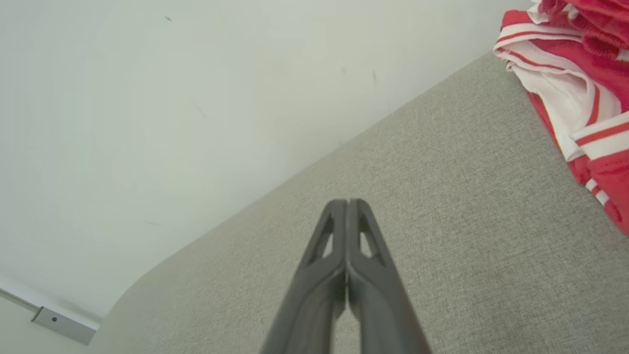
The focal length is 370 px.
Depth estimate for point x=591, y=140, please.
6.4 inches
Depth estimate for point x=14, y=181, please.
30.1 inches
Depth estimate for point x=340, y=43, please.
20.0 inches
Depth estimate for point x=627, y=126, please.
6.0 inches
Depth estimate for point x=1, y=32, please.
22.1 inches
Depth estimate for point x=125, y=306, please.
24.4 inches
